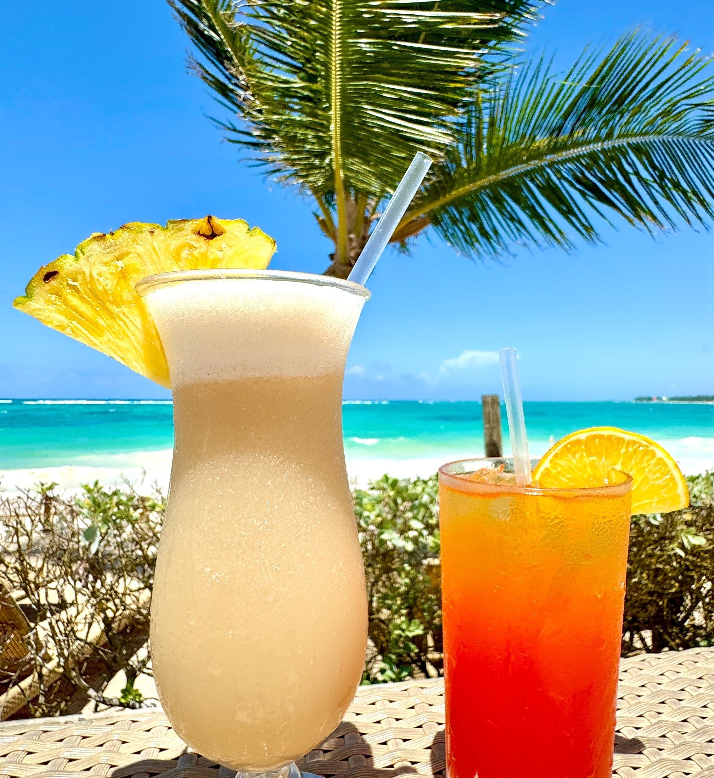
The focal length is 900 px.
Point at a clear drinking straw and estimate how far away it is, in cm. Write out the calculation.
Location: (390, 218)
Opposite edges: (355, 282), (424, 154)
Size in pixels = √((424 − 355)² + (282 − 154)²) = 145 px
Actual size ≈ 5.6 cm
Distance from the camera = focal length × actual size / size in pixels = 900 × 5.6 / 145 = 34.8 cm
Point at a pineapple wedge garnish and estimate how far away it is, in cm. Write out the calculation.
Location: (116, 272)
Opposite edges: (41, 321), (261, 230)
Size in pixels = √((261 − 41)² + (321 − 230)²) = 238 px
Actual size ≈ 8.7 cm
Distance from the camera = focal length × actual size / size in pixels = 900 × 8.7 / 238 = 32.9 cm
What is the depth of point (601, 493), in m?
0.307
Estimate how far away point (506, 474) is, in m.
0.345
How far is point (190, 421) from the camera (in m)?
0.314
